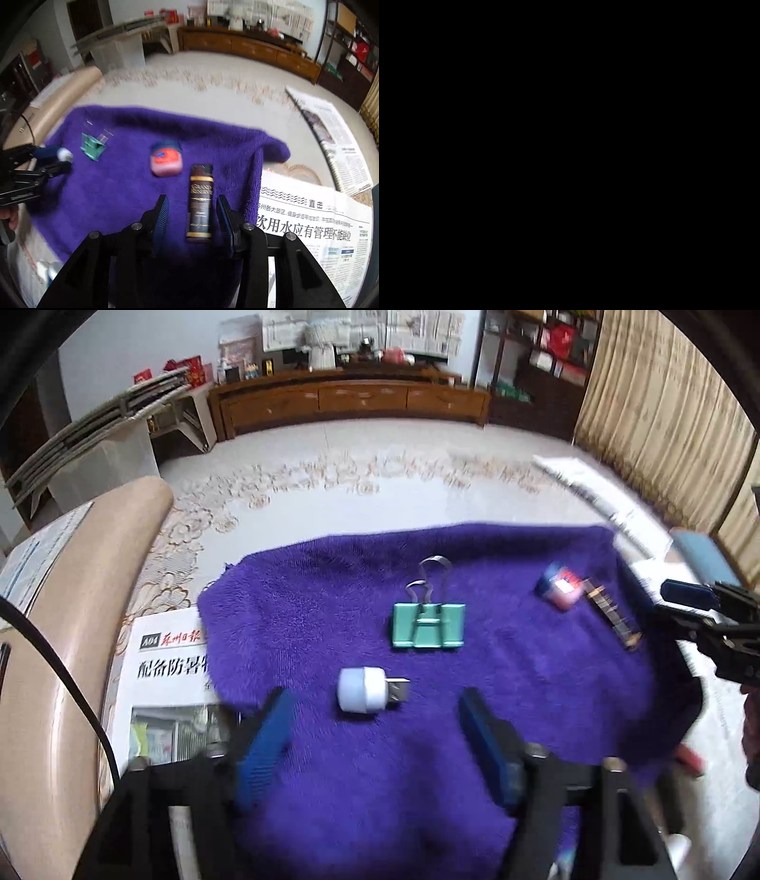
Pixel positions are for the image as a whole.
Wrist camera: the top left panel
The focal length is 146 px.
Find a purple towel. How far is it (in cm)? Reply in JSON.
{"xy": [107, 194], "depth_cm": 14.9}
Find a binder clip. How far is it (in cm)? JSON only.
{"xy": [93, 148], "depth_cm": 17.1}
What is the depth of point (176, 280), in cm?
10.2
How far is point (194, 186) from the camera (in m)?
0.143
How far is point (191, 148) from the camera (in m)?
0.171
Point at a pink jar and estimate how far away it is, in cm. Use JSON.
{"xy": [166, 158], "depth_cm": 15.0}
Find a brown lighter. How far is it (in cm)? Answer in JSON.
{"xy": [201, 203], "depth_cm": 13.4}
